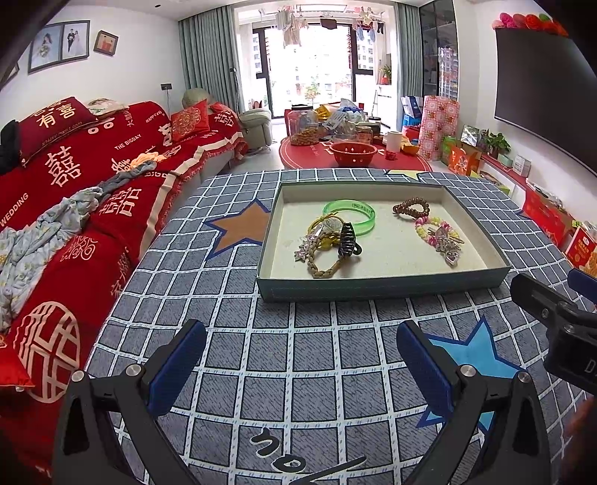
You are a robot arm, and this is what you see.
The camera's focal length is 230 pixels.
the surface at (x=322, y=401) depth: 0.150 m.
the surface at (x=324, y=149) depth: 1.021 m.
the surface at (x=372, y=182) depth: 0.352 m.
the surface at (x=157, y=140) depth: 1.503 m.
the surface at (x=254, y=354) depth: 0.185 m.
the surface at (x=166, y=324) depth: 0.210 m.
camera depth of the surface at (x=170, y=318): 0.217 m.
